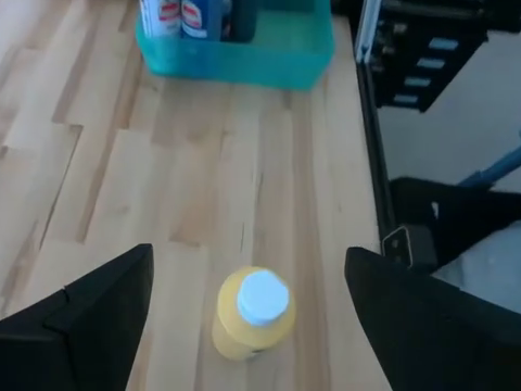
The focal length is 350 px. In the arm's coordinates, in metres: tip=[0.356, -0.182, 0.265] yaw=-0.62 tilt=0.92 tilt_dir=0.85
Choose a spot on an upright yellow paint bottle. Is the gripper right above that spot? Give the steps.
Upright yellow paint bottle: at (251, 315)
Where the gripper would land: (196, 366)
Gap right in the picture ≈ 0.019 m
Gap up in the picture ≈ 0.006 m
Picture right, in the arm's axes = (cos(yaw), sin(yaw)) = (cos(-0.62), sin(-0.62)) = (0.814, -0.581)
Picture up, in the arm's axes = (-sin(yaw), cos(yaw)) = (0.581, 0.814)
Move = gap right × picture right + gap up × picture up = 0.019 × (0.814, -0.581) + 0.006 × (0.581, 0.814) = (0.019, -0.006) m
Goal = tip + move = (0.356, -0.182) + (0.019, -0.006) = (0.375, -0.188) m
Length of the move = √(0.019² + (-0.006)²) = 0.01992 m
Lined up (within 0.02 m)? 0.01992 < 0.02, so yes
